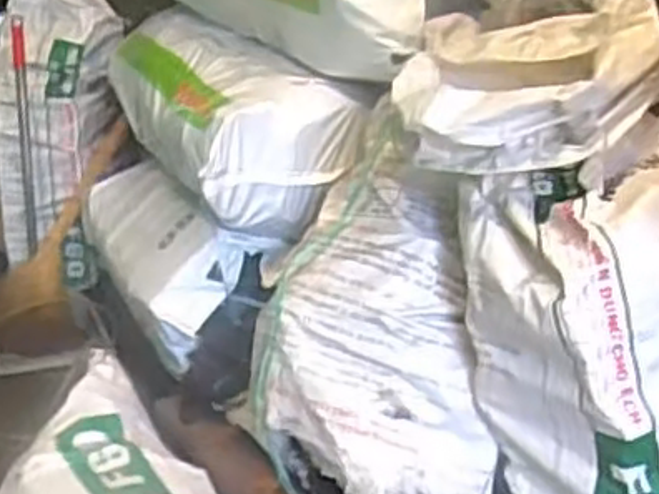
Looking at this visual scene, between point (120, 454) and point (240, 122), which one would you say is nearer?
point (120, 454)

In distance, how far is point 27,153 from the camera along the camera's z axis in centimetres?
246.7

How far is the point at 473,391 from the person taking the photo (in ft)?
4.33

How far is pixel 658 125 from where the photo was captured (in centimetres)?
127.1

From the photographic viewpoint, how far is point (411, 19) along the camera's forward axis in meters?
1.60

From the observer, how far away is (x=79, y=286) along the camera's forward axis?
2514mm

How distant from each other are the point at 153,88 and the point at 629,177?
1065 mm

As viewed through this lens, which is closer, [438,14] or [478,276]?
[478,276]

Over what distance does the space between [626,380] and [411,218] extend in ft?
1.27

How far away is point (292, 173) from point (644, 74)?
2.180 feet

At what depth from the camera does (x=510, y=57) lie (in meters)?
1.36

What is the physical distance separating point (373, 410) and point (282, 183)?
48.2 cm

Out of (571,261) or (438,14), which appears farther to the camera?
(438,14)

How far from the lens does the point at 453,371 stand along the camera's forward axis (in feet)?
4.35

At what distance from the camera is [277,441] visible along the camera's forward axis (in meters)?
1.43

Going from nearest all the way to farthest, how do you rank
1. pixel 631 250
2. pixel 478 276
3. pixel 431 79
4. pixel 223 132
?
pixel 631 250 → pixel 478 276 → pixel 431 79 → pixel 223 132

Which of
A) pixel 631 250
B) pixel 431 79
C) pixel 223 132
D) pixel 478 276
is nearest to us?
pixel 631 250

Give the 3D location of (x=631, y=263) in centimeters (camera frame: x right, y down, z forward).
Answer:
(32.7, 1.8, 112.2)

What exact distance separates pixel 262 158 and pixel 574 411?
68.1 cm

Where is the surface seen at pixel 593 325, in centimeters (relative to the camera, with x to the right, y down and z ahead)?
(28.6, 8.5, 112.5)

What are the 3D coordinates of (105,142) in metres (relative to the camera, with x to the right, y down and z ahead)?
(-0.581, -0.272, 2.551)

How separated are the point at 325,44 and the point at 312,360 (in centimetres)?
57.6

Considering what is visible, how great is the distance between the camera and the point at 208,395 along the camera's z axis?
5.665ft
